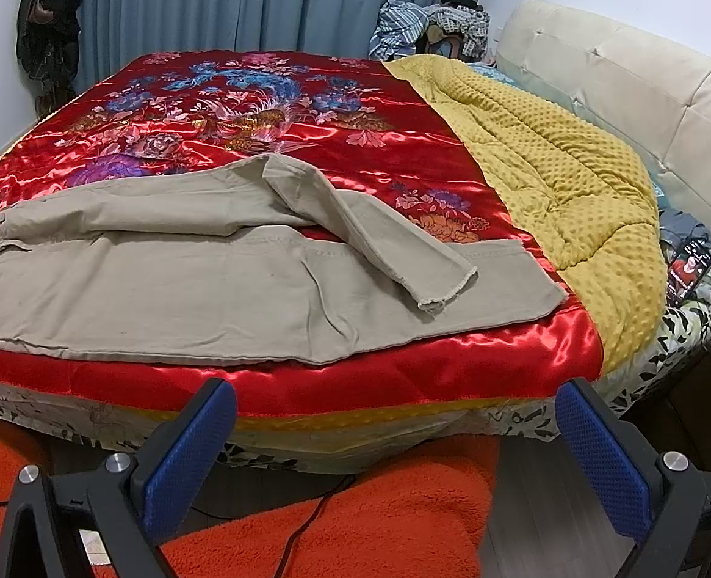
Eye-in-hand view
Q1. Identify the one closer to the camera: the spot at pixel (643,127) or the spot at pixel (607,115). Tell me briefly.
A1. The spot at pixel (643,127), it seems.

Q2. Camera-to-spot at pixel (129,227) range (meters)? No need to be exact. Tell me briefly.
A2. About 0.45 m.

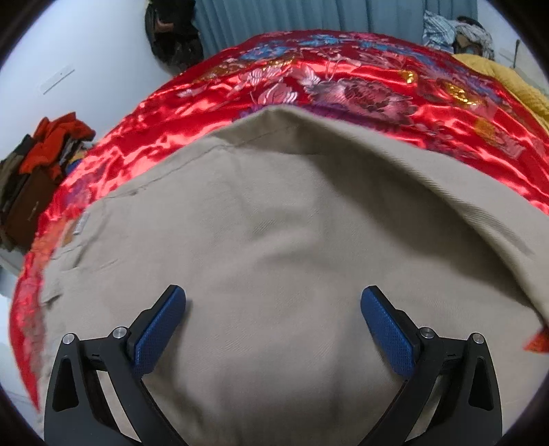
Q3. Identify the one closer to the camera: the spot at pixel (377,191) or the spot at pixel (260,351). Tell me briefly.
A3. The spot at pixel (260,351), it seems.

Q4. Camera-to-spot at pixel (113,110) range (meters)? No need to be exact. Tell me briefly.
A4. About 1.23 m.

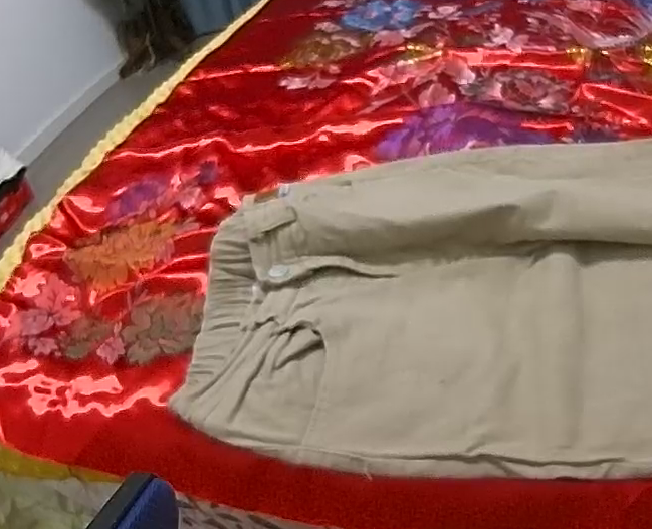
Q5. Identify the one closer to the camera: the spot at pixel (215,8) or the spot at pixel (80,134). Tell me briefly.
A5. The spot at pixel (80,134), it seems.

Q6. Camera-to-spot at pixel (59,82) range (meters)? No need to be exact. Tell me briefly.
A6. About 2.37 m.

